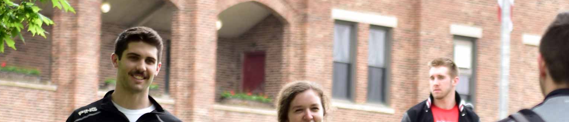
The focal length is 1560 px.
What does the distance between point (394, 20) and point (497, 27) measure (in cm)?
276

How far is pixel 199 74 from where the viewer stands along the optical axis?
32454mm

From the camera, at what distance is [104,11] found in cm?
3253

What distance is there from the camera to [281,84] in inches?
1326

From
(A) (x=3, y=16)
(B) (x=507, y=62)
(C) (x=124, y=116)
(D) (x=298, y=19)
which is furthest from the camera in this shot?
(D) (x=298, y=19)

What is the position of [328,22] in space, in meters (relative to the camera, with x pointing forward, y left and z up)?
(33.50, -0.94, 0.83)

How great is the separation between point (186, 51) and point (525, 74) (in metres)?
8.26

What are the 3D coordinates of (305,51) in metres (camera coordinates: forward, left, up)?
(33.24, -0.45, 0.20)

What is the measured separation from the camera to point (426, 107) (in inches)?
451

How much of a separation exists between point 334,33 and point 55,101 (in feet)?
20.8

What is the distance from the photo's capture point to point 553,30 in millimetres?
4806

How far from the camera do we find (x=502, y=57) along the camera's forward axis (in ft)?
88.3

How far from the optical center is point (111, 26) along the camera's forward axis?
3567 centimetres

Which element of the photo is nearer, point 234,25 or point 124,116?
point 124,116

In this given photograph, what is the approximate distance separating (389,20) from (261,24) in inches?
114

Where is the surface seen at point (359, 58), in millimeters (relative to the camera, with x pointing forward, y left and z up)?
(33961, -1640, 61)

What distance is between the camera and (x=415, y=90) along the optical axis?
34517 millimetres

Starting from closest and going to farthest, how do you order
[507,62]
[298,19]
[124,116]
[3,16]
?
[124,116] < [3,16] < [507,62] < [298,19]

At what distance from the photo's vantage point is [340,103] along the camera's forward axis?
33544mm

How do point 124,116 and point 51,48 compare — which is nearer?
point 124,116

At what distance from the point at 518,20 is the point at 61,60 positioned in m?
10.7

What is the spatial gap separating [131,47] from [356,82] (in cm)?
2627

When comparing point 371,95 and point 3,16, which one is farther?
point 371,95
